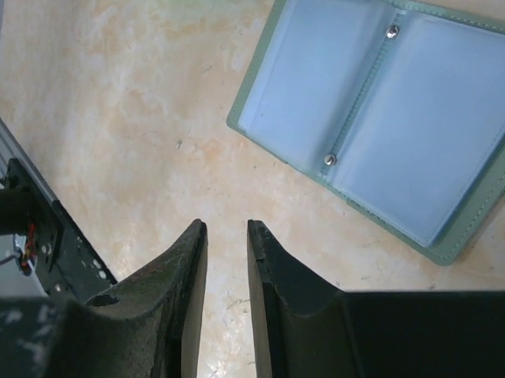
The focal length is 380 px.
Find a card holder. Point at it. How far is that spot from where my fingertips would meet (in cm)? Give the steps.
Where the fingertips would meet: pixel (228, 227), depth ≈ 14.9 cm
Card holder: pixel (401, 98), depth ≈ 18.9 cm
Ahead = object depth - fingertip depth = 18.9 - 14.9 = 4.0 cm
Right of the fingertips ≈ 8.5 cm
Down from the fingertips ≈ -5.9 cm
Total distance = sqrt(ahead^2 + right^2 + down^2) = sqrt(4.0^2 + 8.5^2 + (-5.9)^2) = 11.1 cm
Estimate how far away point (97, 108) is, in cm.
40.0
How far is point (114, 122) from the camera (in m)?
0.377
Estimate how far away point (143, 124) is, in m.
0.342
